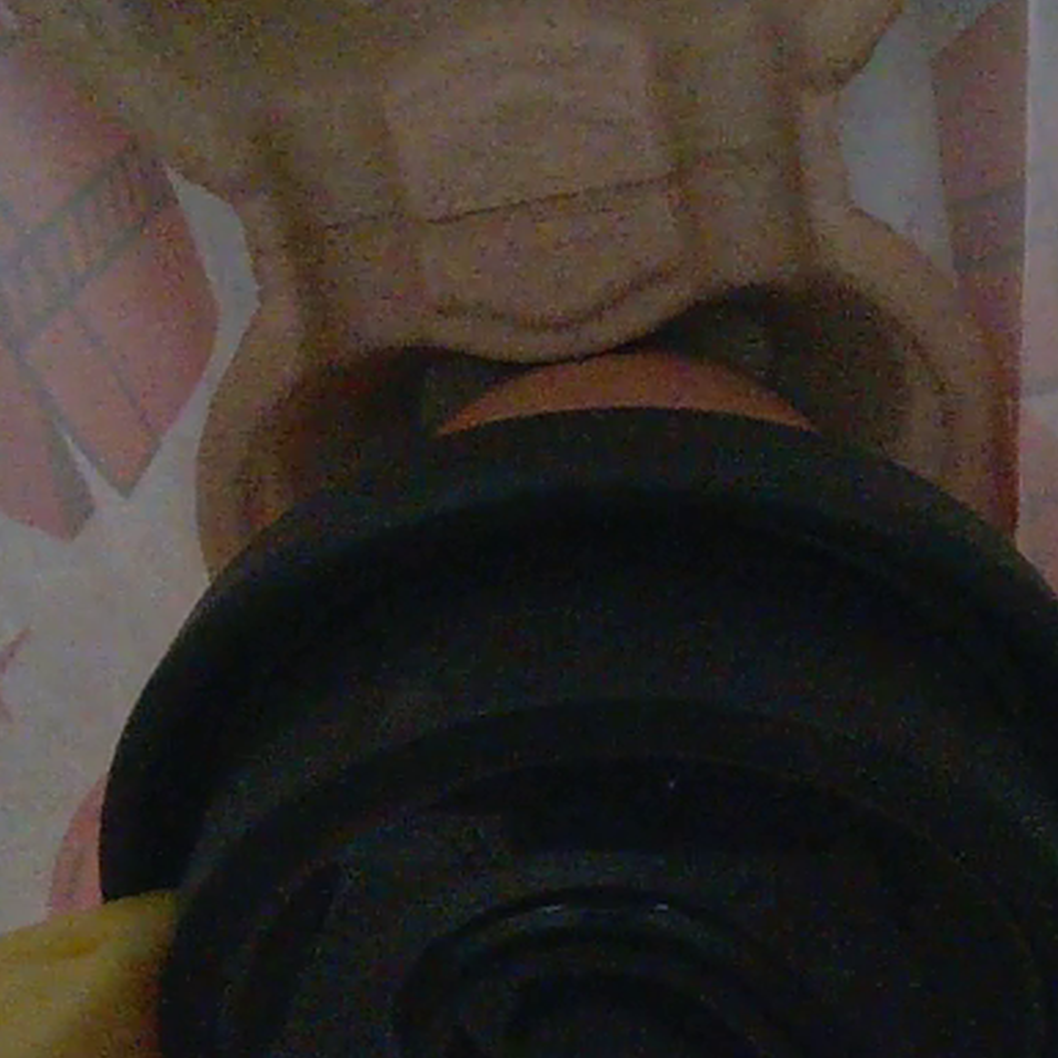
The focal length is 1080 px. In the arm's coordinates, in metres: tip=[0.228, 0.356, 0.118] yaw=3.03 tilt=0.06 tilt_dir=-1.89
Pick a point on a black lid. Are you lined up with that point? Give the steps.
Black lid: pixel (633, 795)
Where the gripper would land: (634, 949)
Error right in the image: about 0.000 m
Error up in the image: about 0.027 m
Image right, in the arm's axes = (cos(yaw), sin(yaw)) = (cos(3.03), sin(3.03)) = (-0.994, 0.111)
Image up, in the arm's axes = (-sin(yaw), cos(yaw)) = (-0.111, -0.994)
Move = error right * image right + error up * image up = 0.000 * (-0.994, 0.111) + 0.027 * (-0.111, -0.994) = (-0.003, -0.027) m
Target = tip + move = (0.228, 0.356) + (-0.003, -0.027) = (0.225, 0.329) m
Length of the move = sqrt((-0.003)^2 + (-0.027)^2) = 0.027 m
Lined up (within 0.02 m)? 0.027 >= 0.02, so no
